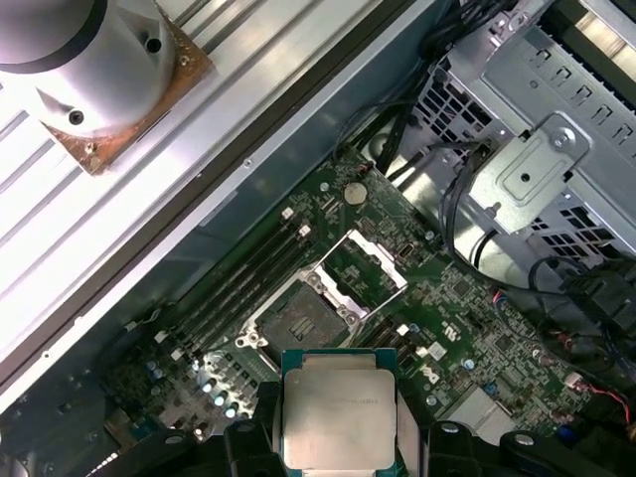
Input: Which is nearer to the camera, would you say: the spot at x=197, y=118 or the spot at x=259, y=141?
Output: spot at x=259, y=141
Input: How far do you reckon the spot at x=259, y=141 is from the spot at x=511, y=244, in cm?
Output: 26.4
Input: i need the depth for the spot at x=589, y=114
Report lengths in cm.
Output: 26.5
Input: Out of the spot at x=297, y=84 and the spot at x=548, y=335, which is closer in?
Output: spot at x=297, y=84
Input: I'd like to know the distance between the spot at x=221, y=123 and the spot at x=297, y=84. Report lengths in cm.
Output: 19.9
